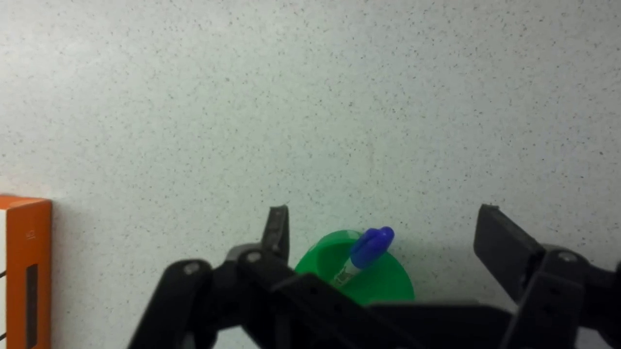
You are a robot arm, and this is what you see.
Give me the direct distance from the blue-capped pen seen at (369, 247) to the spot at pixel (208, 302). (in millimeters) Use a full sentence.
The estimated distance from the spot at pixel (208, 302) to the blue-capped pen seen at (369, 247) is 100 mm.
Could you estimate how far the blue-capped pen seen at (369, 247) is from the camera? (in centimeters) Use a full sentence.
In camera coordinates, the blue-capped pen seen at (369, 247) has a depth of 18.5 cm.
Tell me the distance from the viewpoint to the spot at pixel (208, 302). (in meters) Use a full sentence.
The spot at pixel (208, 302) appears at a camera distance of 0.106 m.
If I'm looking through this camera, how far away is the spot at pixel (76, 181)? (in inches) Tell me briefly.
The spot at pixel (76, 181) sits 12.2 in from the camera.
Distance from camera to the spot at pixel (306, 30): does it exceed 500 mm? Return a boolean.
False
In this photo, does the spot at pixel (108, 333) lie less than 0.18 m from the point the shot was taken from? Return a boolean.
False
